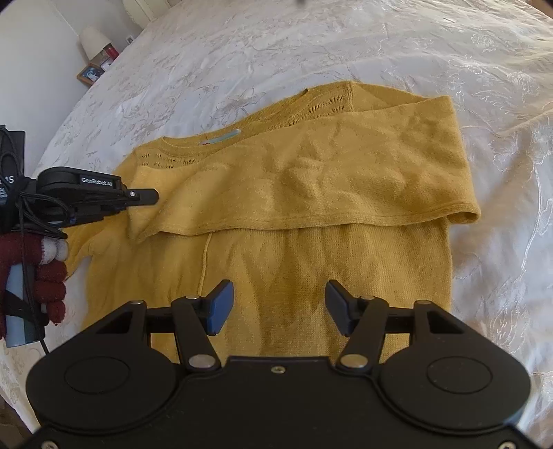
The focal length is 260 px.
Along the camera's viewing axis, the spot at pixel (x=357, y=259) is 17 cm out.
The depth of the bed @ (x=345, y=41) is 30 cm.
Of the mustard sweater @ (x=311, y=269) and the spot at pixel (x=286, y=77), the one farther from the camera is the spot at pixel (x=286, y=77).
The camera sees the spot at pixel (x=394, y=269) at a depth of 16 cm.
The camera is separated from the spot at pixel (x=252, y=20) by 50 cm.
